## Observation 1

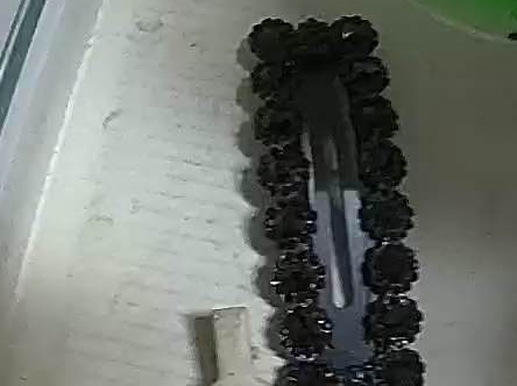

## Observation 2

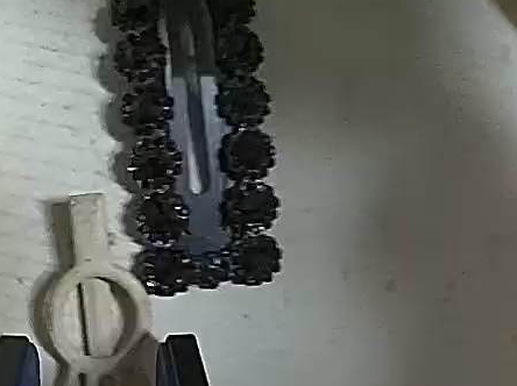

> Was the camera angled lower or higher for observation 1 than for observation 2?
higher
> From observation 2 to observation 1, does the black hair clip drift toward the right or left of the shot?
right
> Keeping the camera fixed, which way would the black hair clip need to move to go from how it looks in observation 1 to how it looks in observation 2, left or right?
left
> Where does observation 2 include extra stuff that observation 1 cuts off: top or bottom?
bottom
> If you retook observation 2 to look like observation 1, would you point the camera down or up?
up
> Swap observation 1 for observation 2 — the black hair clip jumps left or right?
left
